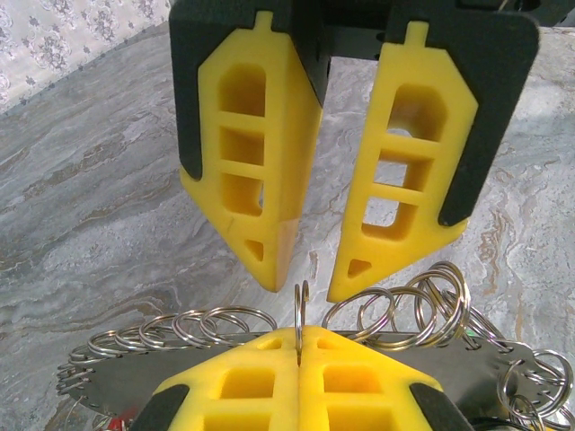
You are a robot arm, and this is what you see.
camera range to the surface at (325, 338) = 8.2 cm
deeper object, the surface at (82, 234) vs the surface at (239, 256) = the surface at (82, 234)
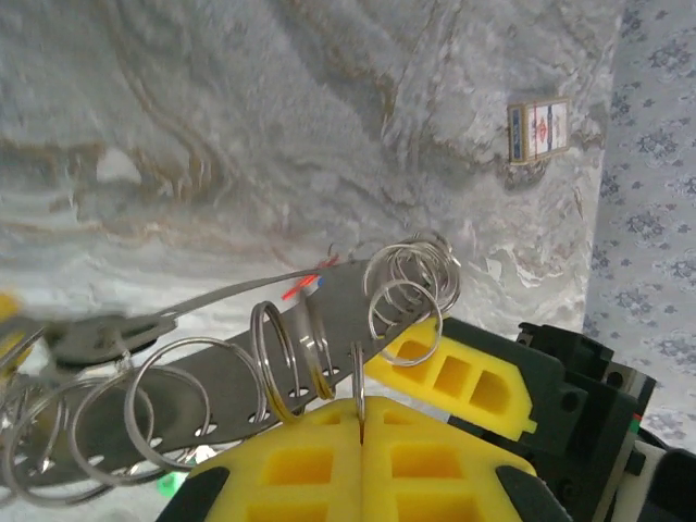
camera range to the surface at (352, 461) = 6.5 cm
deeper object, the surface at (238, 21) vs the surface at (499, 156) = the surface at (499, 156)
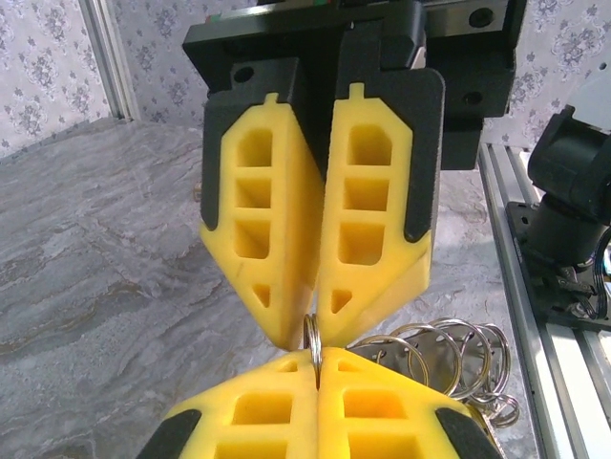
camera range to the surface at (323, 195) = 13.1 cm
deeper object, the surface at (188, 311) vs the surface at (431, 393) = the surface at (188, 311)
